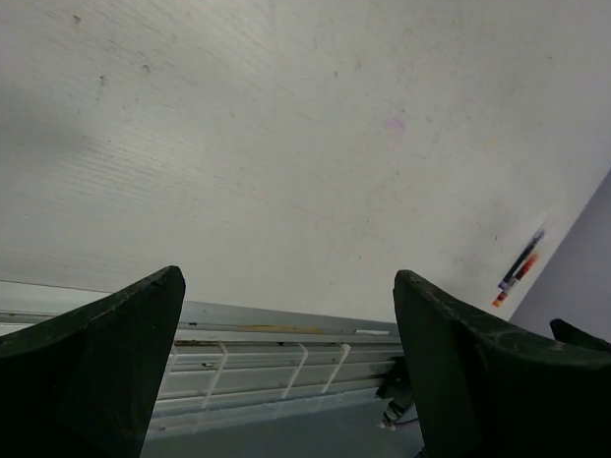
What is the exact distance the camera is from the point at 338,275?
0.368 metres

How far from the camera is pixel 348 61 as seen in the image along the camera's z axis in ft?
0.864

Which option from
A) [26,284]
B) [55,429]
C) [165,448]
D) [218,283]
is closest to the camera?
[55,429]

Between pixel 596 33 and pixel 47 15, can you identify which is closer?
pixel 47 15

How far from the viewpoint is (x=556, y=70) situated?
16.79 inches

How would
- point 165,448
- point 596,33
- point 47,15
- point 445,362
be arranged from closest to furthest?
point 445,362 < point 47,15 < point 165,448 < point 596,33

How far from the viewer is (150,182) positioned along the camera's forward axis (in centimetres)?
22.2

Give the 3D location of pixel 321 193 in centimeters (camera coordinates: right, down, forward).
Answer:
(1.2, -2.8, 30.5)

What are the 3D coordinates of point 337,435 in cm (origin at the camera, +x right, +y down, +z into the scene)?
(4.6, 29.5, 54.5)

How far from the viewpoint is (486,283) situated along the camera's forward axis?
59.7cm

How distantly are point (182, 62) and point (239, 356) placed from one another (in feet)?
0.811

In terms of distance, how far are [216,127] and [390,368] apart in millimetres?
438

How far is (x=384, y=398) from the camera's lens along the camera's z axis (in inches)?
22.13

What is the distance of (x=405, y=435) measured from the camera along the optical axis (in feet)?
2.371

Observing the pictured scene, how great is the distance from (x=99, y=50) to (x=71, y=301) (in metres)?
0.144

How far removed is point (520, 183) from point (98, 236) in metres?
0.498

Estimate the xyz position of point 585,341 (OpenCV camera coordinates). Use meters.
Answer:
(0.299, 0.120, 0.409)

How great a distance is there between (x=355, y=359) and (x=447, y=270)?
16.2 centimetres

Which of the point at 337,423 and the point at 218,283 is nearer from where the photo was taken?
the point at 218,283

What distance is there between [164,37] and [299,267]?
0.659 feet

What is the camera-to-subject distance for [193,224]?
0.826 feet

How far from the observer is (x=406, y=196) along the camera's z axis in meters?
0.373

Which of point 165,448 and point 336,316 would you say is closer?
point 165,448
